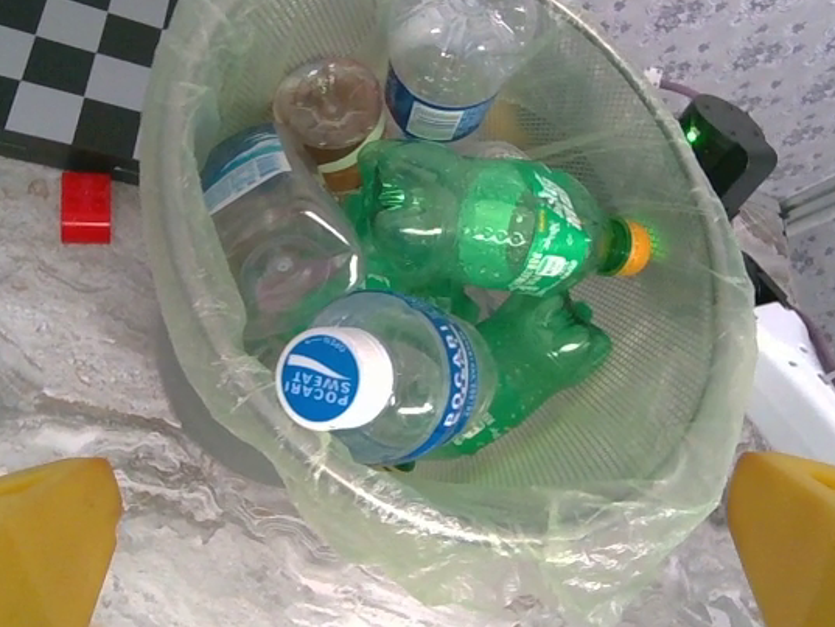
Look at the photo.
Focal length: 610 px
[request] which one is more distant the blue label or the plastic bottles
[reply] the blue label
[request] please estimate depth for the checkered board
[reply] 43.3 centimeters
[request] how long is the small red block actually, not in the image
[reply] 5.0 centimeters
[request] Need to know the nearer one: the bin or the small red block.
[reply] the bin
[request] what depth is the green bottle at
[reply] 26.4 centimeters
